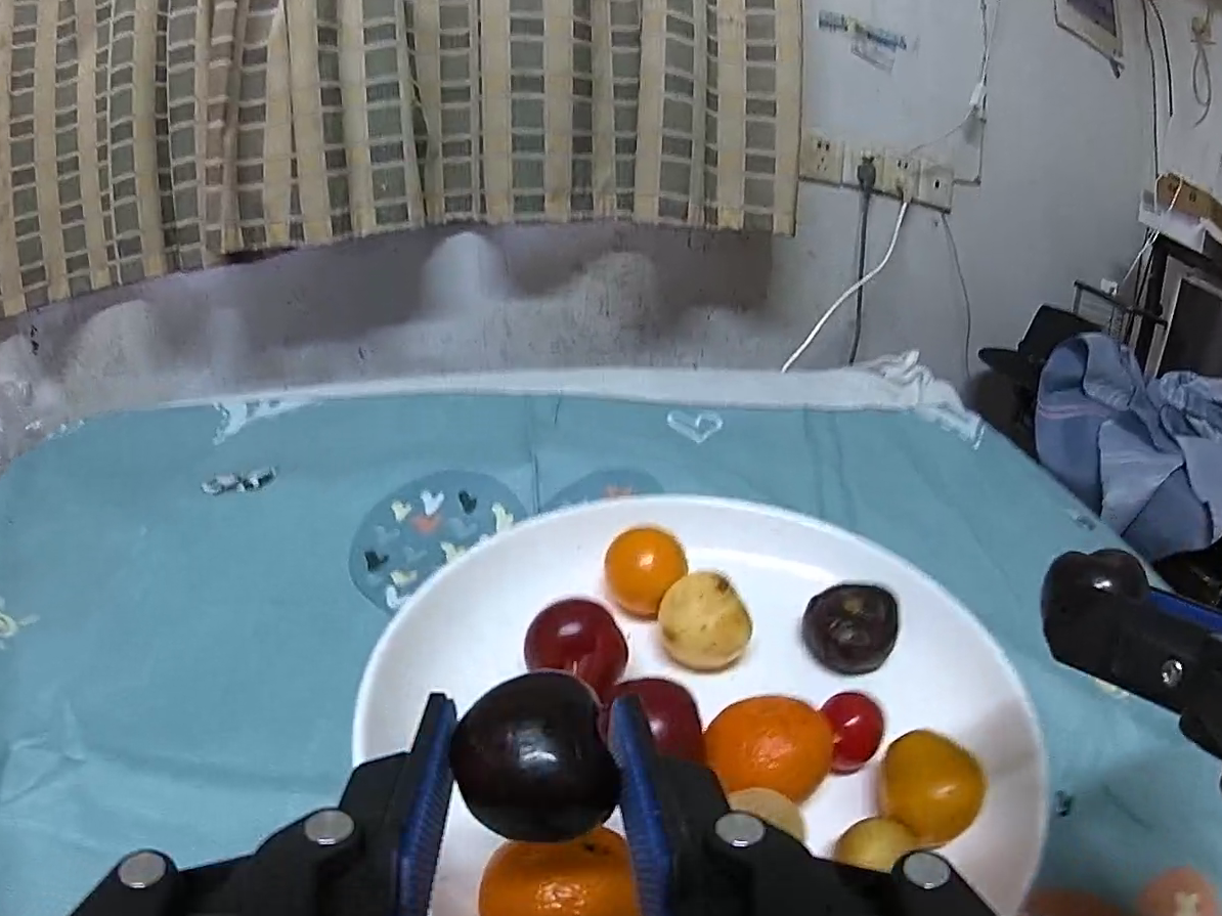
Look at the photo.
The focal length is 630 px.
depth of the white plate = 249 mm
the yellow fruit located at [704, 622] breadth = 35 mm
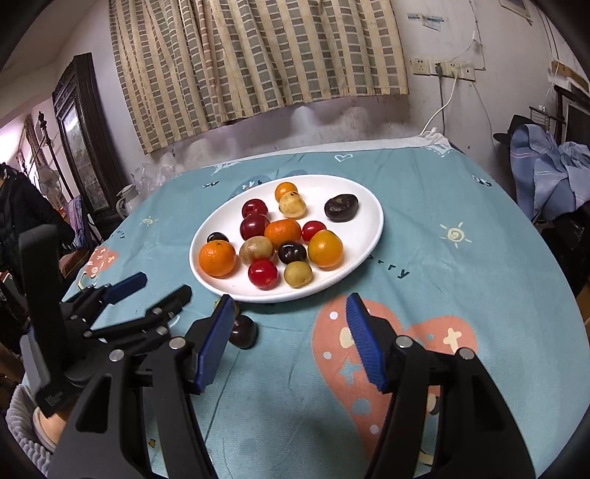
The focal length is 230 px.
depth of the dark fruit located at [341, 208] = 290 mm
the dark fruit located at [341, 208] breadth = 46 mm
